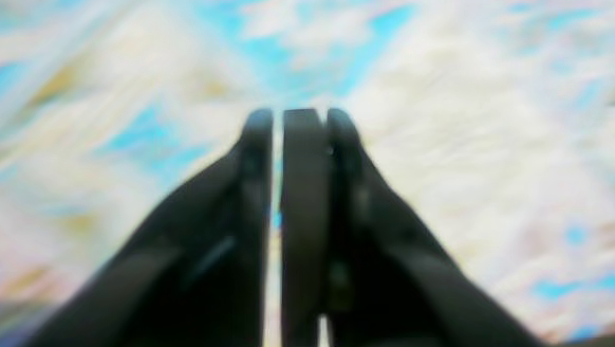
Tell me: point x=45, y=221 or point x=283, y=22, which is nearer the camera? point x=45, y=221
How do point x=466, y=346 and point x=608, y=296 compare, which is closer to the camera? point x=466, y=346
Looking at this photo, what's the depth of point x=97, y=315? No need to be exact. 7 cm
